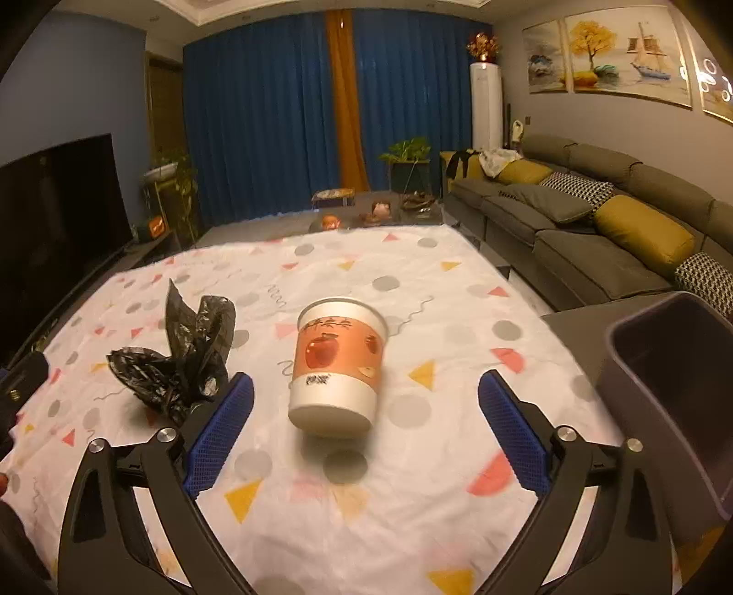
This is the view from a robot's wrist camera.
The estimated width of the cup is five centimetres.
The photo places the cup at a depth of sixteen centimetres.
